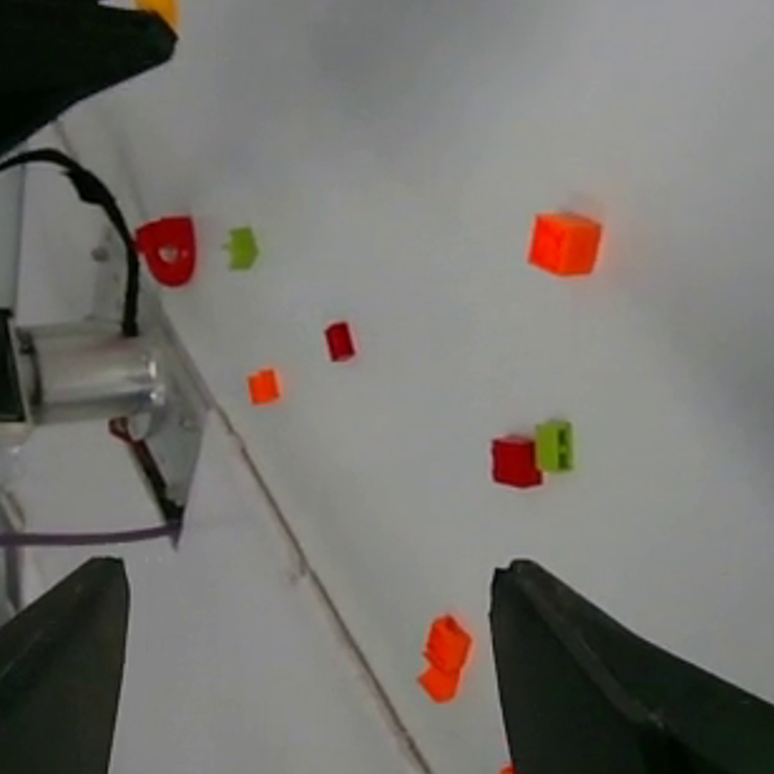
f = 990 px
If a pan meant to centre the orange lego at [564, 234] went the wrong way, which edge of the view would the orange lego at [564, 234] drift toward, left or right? right
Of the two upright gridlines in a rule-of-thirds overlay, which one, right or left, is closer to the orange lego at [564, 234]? right
